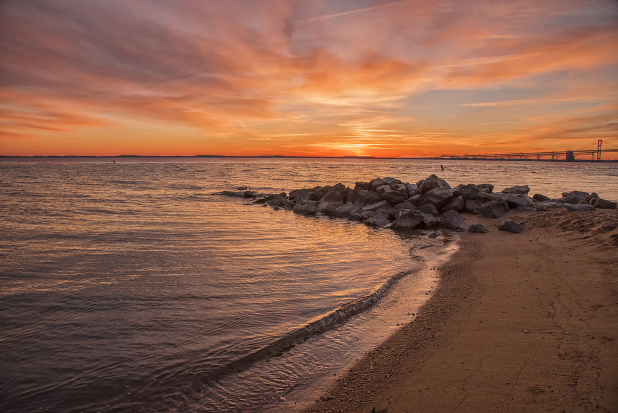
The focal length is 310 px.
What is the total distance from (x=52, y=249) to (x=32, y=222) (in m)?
5.83

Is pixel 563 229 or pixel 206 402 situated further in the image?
pixel 563 229

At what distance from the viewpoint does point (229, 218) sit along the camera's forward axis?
16531mm

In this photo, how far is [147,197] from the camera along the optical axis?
961 inches

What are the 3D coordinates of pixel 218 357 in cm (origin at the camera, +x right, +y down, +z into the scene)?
(-134, 221, 461)

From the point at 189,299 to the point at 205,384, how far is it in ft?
8.49

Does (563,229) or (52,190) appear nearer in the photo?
(563,229)

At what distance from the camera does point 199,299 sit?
253 inches

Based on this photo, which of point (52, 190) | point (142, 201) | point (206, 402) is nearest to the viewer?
point (206, 402)

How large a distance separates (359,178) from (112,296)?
48.7m

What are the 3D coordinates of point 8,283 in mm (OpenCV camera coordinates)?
(-6869, 1757, 7160)

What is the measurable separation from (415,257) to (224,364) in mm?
7137

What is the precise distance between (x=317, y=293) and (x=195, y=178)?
153ft

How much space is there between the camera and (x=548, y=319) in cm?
532

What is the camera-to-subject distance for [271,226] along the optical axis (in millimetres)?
14578

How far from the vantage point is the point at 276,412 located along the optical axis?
3.60 meters

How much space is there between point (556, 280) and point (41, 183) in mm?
45902

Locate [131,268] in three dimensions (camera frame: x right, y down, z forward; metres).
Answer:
(-4.64, 1.62, 8.20)

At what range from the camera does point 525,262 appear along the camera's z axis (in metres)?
8.64

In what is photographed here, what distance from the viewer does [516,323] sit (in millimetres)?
5316

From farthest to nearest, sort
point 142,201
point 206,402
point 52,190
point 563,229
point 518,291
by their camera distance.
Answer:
1. point 52,190
2. point 142,201
3. point 563,229
4. point 518,291
5. point 206,402

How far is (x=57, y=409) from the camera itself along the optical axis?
3637 millimetres

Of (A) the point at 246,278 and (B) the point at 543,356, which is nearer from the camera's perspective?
(B) the point at 543,356
